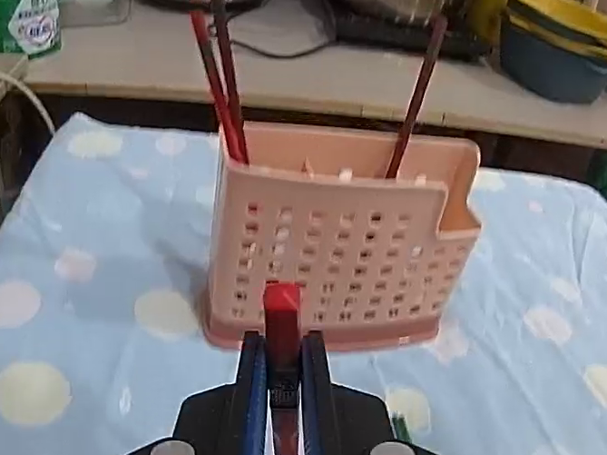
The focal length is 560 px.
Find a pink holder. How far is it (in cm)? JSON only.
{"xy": [374, 252], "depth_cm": 35.3}
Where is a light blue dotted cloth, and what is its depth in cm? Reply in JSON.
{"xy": [565, 363], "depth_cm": 40.8}
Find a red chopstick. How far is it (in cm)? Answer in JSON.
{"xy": [399, 146], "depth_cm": 37.7}
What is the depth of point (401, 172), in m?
0.396
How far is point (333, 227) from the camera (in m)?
0.336
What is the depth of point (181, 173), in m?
0.551
